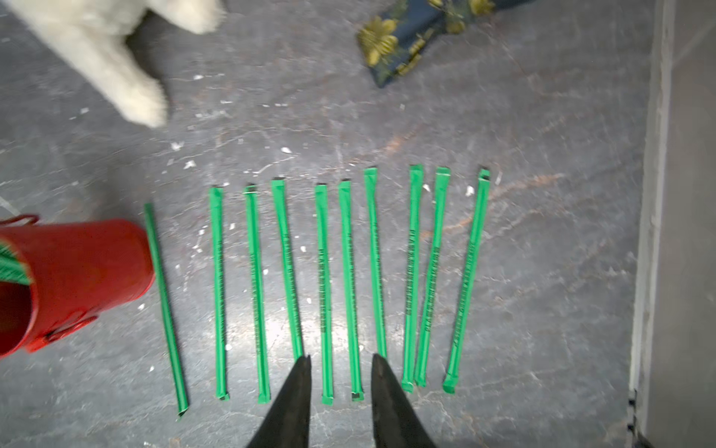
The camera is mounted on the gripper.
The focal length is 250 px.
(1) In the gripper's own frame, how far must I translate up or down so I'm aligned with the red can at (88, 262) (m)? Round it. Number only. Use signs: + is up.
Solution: -0.04
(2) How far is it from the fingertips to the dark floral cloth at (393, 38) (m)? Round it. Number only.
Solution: 0.27
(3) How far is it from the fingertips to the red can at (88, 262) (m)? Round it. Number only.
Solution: 0.27
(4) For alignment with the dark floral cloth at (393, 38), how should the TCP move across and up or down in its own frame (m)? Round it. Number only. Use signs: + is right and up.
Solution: (0.05, 0.13)
